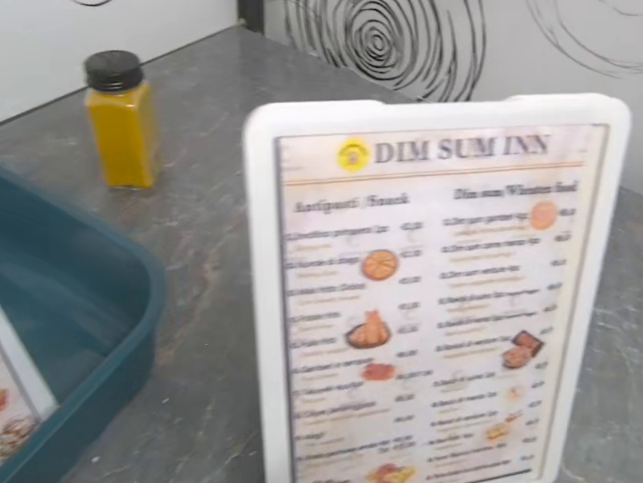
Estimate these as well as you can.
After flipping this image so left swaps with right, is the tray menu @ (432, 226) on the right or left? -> left
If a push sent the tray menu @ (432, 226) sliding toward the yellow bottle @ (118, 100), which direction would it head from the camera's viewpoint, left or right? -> left
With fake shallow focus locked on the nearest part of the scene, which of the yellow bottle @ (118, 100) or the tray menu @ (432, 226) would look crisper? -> the tray menu
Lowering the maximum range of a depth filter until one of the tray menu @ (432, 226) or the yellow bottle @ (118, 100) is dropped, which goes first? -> the yellow bottle
